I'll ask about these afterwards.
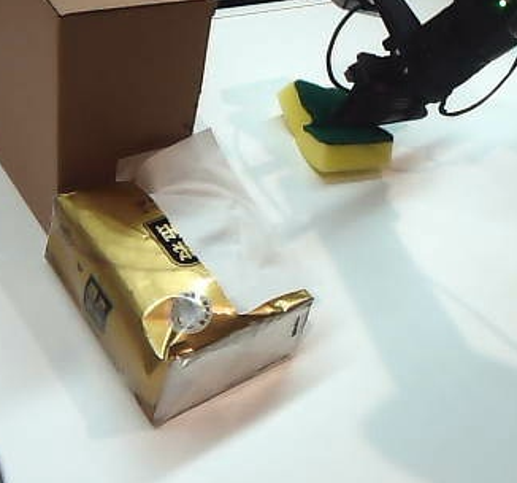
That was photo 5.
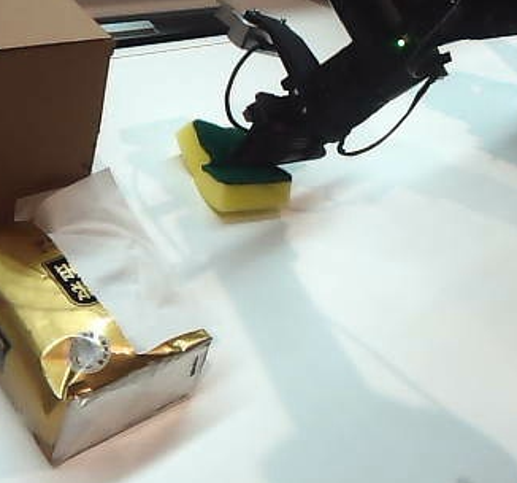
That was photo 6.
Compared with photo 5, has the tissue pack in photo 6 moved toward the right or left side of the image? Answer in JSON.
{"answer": "left"}
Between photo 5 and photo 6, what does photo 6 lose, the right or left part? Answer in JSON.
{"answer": "left"}
